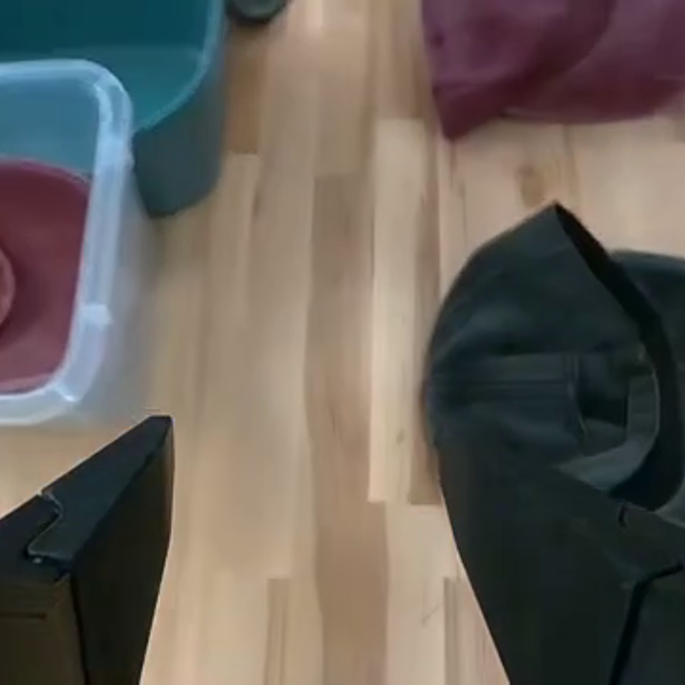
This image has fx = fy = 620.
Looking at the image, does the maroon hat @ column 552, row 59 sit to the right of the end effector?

Yes

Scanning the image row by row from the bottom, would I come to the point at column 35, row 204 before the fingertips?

No

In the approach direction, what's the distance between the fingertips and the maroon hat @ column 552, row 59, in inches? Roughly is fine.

14 in

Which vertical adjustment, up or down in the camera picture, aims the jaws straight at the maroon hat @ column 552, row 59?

Up

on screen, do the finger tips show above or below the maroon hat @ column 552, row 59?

Below

